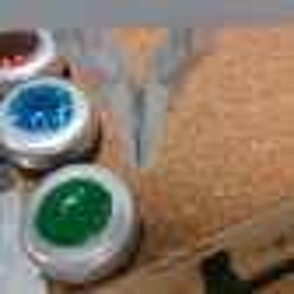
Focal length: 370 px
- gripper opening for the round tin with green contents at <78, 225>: 60 mm
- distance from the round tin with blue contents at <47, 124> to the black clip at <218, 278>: 168 mm
